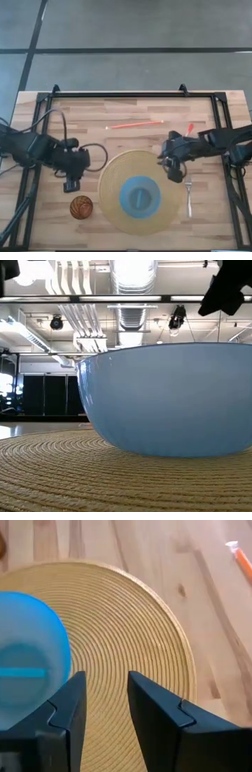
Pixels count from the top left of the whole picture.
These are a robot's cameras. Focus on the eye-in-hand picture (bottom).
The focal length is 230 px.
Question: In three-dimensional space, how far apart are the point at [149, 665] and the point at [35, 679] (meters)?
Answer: About 0.147 m apart.

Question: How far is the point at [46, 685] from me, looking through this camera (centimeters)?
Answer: About 27.7 cm from the camera.

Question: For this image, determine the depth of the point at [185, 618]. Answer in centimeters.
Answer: Estimated at 32.6 cm.

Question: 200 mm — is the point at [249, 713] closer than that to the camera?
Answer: No

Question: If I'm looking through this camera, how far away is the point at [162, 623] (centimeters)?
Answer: About 31.9 cm from the camera.

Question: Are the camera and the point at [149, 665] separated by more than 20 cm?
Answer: Yes

